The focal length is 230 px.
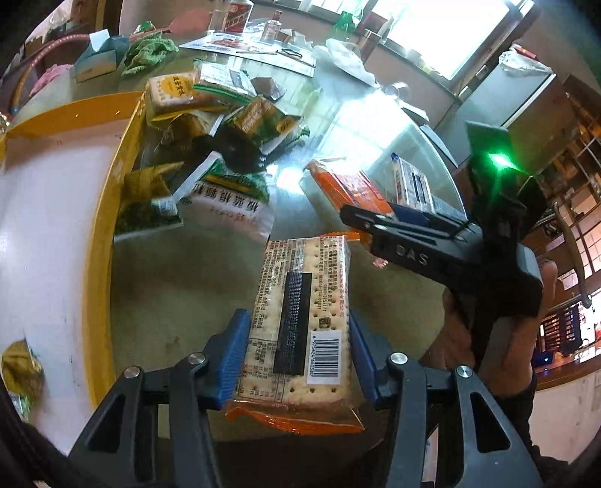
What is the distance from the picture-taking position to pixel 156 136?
0.541 ft

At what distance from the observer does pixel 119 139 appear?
157 mm

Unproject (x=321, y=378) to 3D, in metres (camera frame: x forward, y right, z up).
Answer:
(0.087, 0.010, -0.052)

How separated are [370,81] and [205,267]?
0.622 metres

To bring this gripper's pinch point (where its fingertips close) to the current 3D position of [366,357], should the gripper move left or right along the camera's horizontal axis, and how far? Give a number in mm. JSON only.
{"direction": "right", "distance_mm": 27}

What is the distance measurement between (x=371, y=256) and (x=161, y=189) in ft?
0.703

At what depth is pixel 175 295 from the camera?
161 mm

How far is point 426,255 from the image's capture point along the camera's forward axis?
0.117m

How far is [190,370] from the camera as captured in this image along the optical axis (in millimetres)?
68

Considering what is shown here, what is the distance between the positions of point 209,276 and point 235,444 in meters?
0.139

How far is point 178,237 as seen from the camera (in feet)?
0.592

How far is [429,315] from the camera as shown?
9.72 inches

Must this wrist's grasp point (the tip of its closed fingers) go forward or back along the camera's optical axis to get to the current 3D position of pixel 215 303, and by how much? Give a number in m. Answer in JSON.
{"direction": "forward", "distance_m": 0.041}

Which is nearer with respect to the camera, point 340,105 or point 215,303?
point 215,303

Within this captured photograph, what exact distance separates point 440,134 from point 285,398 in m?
1.821

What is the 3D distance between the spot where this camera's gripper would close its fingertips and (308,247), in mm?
42

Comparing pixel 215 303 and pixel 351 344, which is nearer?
pixel 351 344

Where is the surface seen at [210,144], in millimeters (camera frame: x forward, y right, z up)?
(181, -78, 99)

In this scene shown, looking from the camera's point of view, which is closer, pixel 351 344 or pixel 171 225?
pixel 351 344

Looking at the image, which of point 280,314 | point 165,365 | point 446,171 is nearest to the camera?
point 280,314

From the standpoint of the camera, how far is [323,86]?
1.257 feet

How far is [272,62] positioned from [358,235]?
43.5cm

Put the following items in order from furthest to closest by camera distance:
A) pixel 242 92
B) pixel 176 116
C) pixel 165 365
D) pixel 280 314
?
pixel 242 92 > pixel 176 116 > pixel 165 365 > pixel 280 314

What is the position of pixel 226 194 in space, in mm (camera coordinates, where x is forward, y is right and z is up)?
(158, -51, 43)

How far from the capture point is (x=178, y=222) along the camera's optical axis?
0.469ft

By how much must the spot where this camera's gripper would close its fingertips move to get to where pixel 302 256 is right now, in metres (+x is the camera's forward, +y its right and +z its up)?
(0.010, 0.003, 0.033)

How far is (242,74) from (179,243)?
22.5cm
